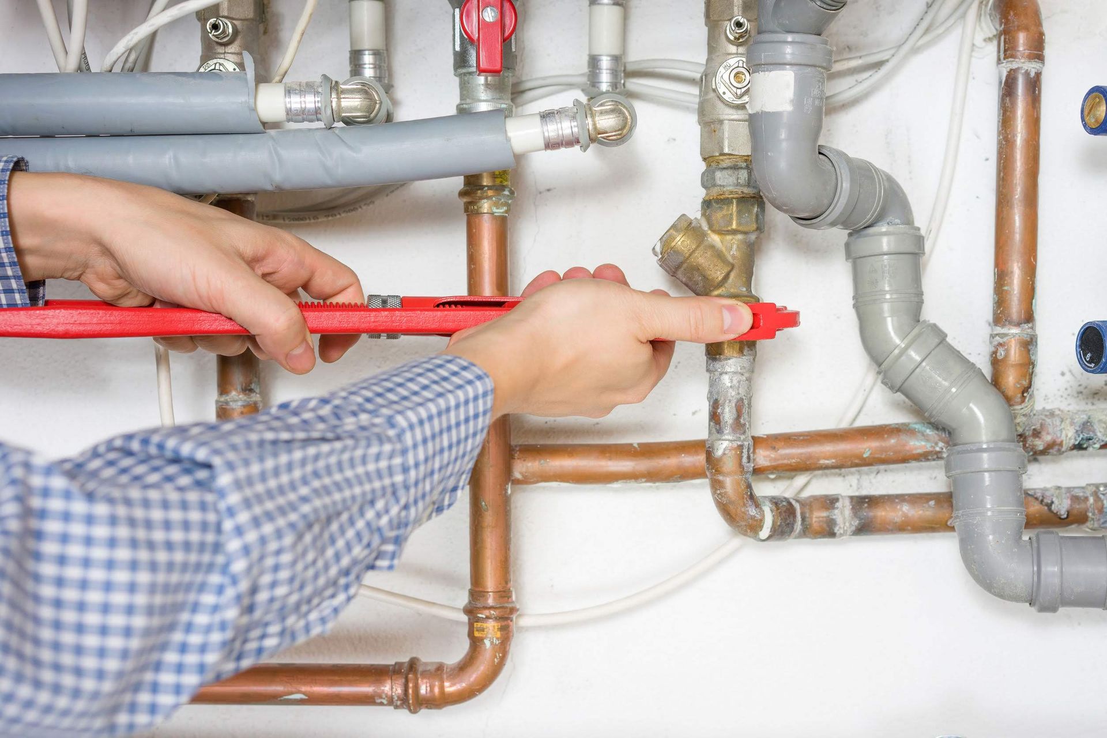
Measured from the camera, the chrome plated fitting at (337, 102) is 73 centimetres away.
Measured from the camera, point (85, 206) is 66 centimetres away.
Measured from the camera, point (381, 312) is 68 centimetres away.
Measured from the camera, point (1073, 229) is 83 centimetres away.
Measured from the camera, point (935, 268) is 84 centimetres away.
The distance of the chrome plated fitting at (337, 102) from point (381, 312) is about 15 centimetres.
